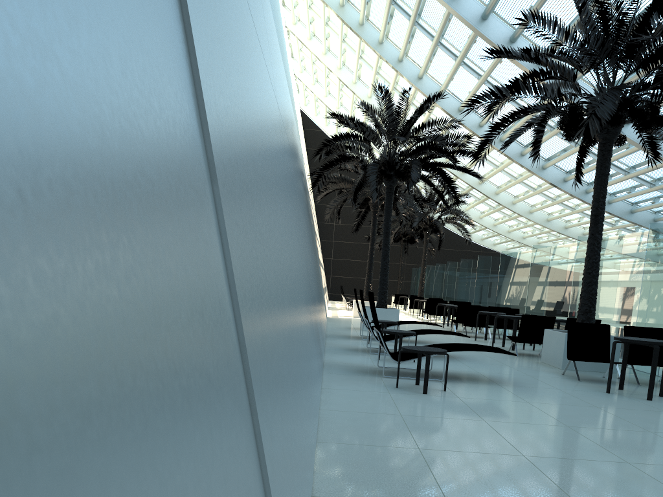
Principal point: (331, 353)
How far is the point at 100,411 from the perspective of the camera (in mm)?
711

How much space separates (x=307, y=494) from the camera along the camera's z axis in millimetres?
3009

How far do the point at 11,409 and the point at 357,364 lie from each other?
833 cm

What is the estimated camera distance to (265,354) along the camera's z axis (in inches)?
85.8

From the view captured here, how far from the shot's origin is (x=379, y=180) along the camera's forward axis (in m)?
15.3

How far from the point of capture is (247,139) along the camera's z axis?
2.71 metres

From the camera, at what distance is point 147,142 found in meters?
1.09

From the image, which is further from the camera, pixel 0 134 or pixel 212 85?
pixel 212 85

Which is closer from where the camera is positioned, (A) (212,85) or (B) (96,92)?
(B) (96,92)

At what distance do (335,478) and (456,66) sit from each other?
18.2 metres

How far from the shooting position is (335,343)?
38.2 ft

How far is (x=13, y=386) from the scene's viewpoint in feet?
1.75

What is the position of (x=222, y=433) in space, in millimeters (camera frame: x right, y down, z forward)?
(-262, 192, 1357)

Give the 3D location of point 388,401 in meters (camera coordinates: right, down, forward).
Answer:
(0.62, 0.52, 6.14)

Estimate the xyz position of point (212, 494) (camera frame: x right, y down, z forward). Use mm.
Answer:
(-250, 295, 1179)

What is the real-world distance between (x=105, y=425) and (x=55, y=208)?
272 millimetres

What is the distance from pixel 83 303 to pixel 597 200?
11085 mm

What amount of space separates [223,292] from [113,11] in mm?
762

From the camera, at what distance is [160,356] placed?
3.22ft

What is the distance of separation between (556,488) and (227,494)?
3.00 metres

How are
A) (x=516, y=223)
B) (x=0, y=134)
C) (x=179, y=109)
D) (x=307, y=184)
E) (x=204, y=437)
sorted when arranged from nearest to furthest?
(x=0, y=134) → (x=204, y=437) → (x=179, y=109) → (x=307, y=184) → (x=516, y=223)

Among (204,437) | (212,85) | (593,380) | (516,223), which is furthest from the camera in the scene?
(516,223)

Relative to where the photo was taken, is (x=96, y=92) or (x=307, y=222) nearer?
(x=96, y=92)
